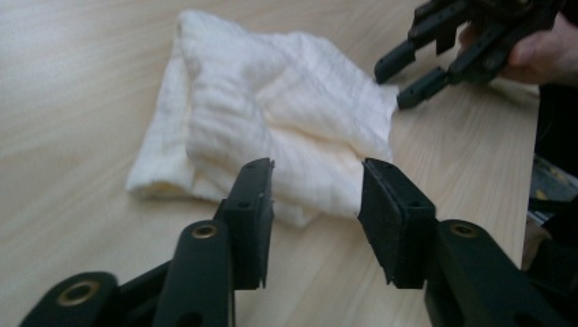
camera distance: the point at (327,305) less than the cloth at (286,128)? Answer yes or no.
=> yes
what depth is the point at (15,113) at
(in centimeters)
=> 15.9
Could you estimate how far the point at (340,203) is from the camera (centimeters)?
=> 16.2
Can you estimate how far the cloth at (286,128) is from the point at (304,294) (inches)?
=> 3.7
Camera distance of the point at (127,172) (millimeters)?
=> 158
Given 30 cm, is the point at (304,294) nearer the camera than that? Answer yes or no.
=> yes
